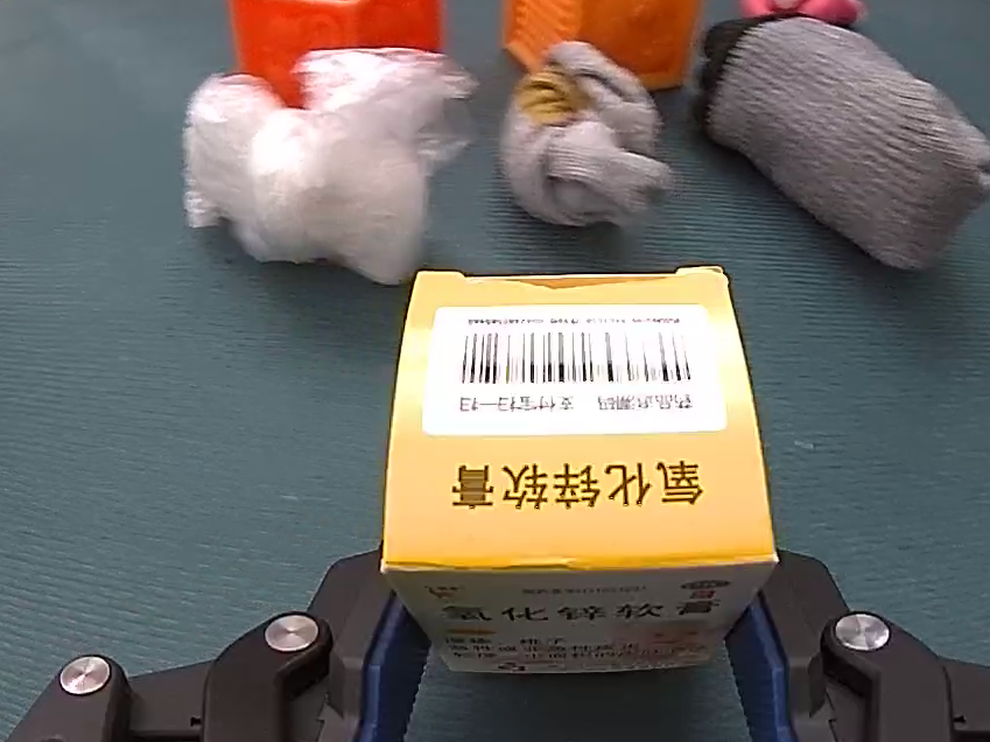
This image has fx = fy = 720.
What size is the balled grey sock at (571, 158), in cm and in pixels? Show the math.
Real size: about 4.9 cm
Endpoints: (523, 209), (642, 84)
Size in the image = sqrt((642 - 523)^2 + (209 - 84)^2) = 173 px
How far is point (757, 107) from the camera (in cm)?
21.3
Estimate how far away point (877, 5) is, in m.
0.372
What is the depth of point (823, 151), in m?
0.198
